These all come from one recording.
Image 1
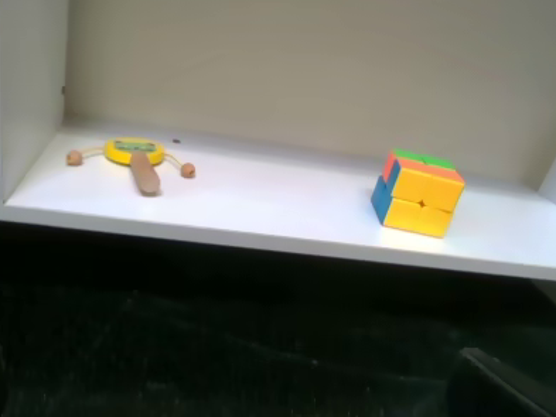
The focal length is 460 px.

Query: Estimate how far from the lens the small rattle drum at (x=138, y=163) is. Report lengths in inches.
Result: 14.6 inches
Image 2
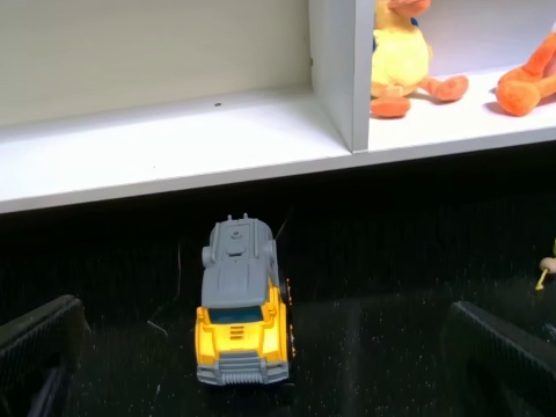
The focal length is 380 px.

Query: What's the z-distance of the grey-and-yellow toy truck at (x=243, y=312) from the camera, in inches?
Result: 8.7 inches
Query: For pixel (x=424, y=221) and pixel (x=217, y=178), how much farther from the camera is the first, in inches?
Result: 3.3 inches
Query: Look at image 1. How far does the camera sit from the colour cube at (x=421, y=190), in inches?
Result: 14.8 inches
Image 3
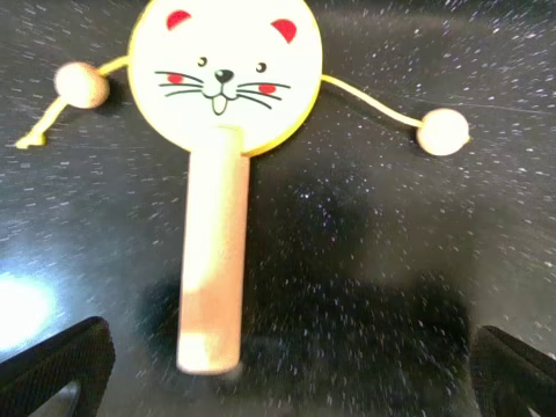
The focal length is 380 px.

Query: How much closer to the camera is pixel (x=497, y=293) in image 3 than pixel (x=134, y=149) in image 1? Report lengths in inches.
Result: 11.2 inches
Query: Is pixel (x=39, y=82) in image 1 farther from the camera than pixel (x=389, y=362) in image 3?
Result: Yes
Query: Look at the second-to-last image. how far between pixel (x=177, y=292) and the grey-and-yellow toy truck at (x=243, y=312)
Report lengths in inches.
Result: 4.7 inches
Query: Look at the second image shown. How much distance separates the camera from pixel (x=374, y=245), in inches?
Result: 14.0 inches
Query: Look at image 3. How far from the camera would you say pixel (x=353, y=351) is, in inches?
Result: 4.2 inches
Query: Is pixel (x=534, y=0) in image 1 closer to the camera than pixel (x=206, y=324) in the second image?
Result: No
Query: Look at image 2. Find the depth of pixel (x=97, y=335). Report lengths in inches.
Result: 11.2 inches
